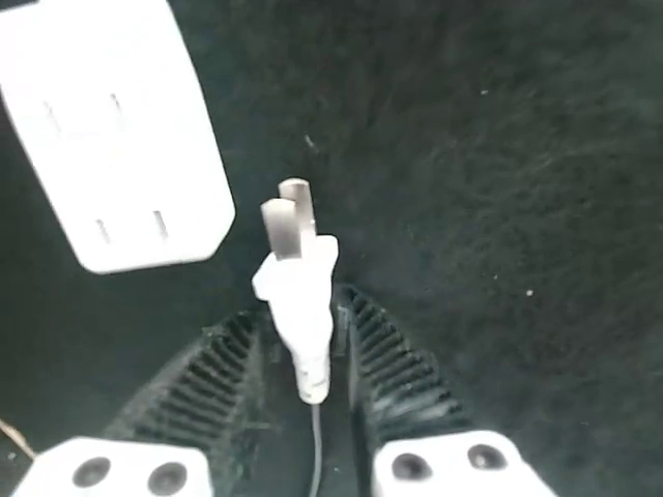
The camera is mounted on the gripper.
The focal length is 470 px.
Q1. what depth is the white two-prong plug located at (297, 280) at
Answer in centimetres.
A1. The depth is 10.6 centimetres.

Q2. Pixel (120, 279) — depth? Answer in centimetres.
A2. It's roughly 11.5 centimetres from the lens.

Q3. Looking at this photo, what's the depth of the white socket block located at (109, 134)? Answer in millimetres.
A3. About 81 millimetres.

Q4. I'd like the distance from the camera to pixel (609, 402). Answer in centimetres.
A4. About 12.8 centimetres from the camera.

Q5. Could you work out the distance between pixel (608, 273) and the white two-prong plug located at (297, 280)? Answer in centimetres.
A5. I get 7.3 centimetres.

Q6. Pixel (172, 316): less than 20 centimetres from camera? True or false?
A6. True

